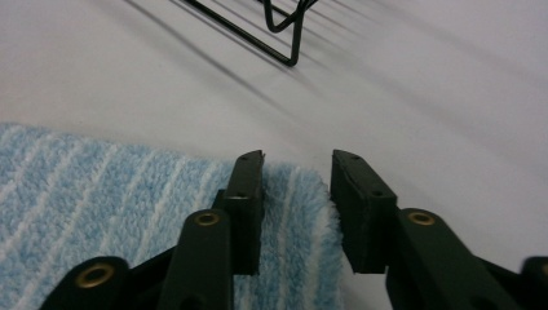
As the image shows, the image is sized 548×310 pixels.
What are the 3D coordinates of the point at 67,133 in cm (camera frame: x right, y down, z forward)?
(-9.9, -1.0, 13.4)

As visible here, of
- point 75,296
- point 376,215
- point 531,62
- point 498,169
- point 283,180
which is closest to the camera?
point 75,296

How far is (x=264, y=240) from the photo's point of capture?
0.093 m

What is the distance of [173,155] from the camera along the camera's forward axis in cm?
11.5

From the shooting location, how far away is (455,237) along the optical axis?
0.061 meters

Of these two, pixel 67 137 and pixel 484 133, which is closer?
pixel 67 137

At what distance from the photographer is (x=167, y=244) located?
0.314ft

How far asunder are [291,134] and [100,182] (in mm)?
85

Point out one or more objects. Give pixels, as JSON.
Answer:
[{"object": "wire rack", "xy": [296, 36]}]

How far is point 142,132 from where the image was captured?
0.139 metres

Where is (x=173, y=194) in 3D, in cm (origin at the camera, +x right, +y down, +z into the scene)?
(-3.7, 1.5, 10.3)

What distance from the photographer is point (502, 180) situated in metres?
0.133

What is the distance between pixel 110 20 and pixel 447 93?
0.681 feet

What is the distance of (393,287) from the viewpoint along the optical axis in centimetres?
7.0

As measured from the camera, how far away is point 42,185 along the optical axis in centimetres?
10.4

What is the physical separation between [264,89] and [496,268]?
0.402 feet

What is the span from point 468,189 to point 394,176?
0.113ft

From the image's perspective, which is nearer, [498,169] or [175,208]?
[175,208]
